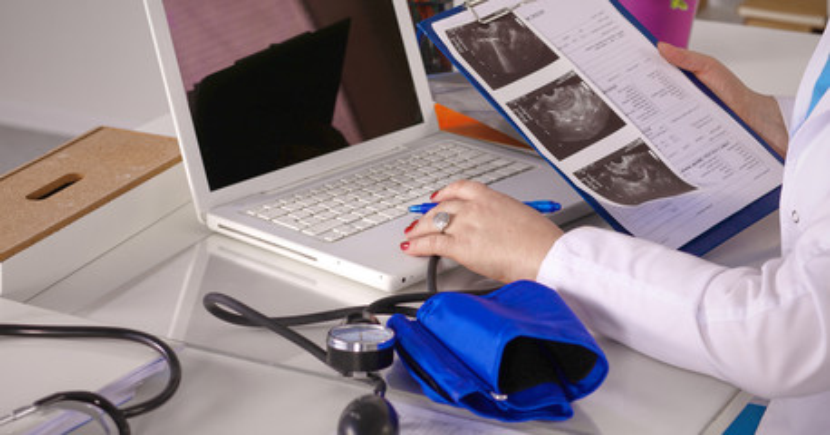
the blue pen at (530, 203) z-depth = 131 centimetres
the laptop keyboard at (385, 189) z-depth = 136 centimetres
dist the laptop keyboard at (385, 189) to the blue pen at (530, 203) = 14 centimetres
